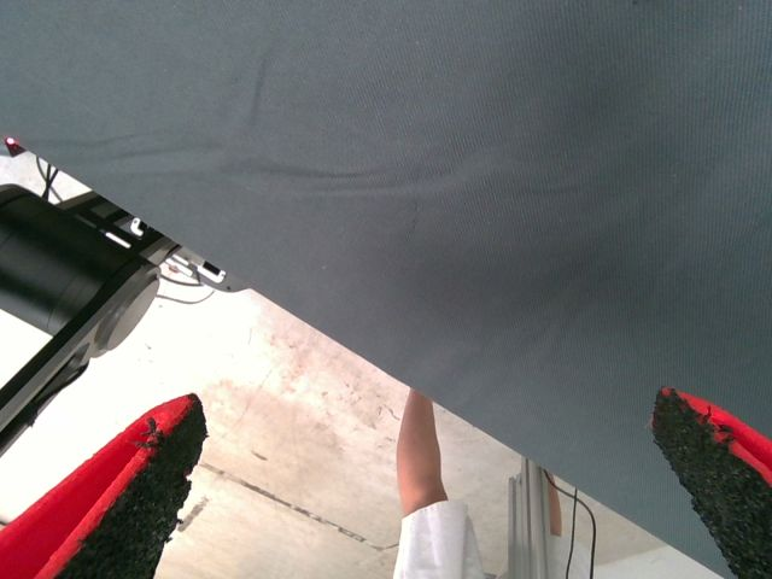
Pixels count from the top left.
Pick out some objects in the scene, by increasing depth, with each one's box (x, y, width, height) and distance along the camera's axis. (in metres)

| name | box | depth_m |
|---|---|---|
| black cylindrical machine | [0, 186, 159, 169] | 0.455 |
| silver metal post | [507, 457, 43, 122] | 0.982 |

